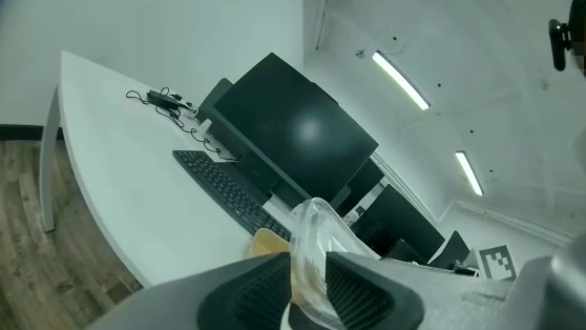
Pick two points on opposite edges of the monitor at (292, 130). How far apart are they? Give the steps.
Actual size ≈ 31.1 cm
Edge pixels: (265, 161), (326, 93)
Apparent size = √((326 - 265)² + (161 - 93)²) = 91 px
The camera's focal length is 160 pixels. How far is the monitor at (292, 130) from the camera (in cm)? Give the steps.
Distance from the camera = focal length × actual size / apparent size = 160 × 31.1 / 91 = 54.7 cm
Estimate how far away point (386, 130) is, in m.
2.914
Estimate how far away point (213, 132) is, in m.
0.650
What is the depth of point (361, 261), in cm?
8.1
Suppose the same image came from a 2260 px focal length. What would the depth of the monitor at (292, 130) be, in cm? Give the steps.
Distance from the camera = focal length × actual size / apparent size = 2260 × 31.1 / 91 = 772.4 cm
